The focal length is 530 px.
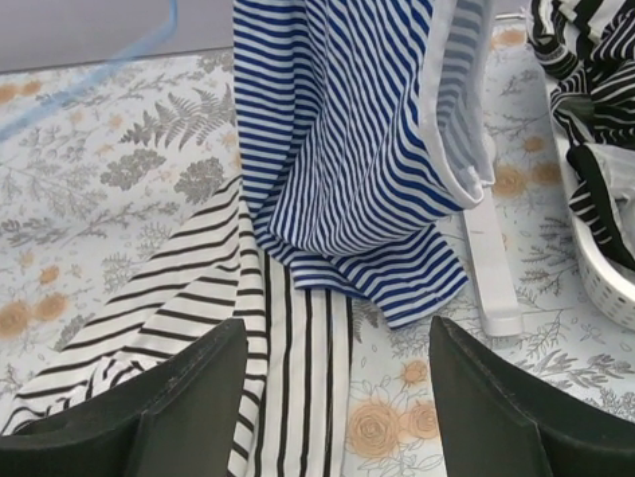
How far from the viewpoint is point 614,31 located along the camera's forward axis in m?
0.428

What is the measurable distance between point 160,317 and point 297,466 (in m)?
0.172

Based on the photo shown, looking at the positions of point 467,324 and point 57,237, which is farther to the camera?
point 57,237

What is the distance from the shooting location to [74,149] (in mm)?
633

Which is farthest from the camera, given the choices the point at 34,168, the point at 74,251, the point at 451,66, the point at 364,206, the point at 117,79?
the point at 117,79

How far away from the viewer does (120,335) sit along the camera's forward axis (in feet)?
1.560

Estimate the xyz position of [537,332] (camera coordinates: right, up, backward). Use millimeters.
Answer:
(179, -76, -416)

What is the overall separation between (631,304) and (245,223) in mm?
319

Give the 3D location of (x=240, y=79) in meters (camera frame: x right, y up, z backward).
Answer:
(-0.068, 0.140, -0.478)

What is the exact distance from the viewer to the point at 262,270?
48.8 cm

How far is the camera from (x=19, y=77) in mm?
733

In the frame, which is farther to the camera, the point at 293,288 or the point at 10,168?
the point at 10,168

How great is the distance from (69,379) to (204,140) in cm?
28.7

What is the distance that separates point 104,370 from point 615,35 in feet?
1.655

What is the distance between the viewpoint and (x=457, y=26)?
0.211m

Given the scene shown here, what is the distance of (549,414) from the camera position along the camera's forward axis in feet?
0.253

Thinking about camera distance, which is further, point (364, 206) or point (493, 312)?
point (493, 312)

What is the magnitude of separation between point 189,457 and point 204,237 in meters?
0.441

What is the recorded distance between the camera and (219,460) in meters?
0.117

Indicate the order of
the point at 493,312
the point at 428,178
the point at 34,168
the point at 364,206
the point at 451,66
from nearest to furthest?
the point at 451,66
the point at 428,178
the point at 364,206
the point at 493,312
the point at 34,168

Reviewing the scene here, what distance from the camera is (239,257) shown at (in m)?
0.481

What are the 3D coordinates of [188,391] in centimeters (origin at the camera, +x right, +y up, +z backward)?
(-2.3, -2.7, -9.4)

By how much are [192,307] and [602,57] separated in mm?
396
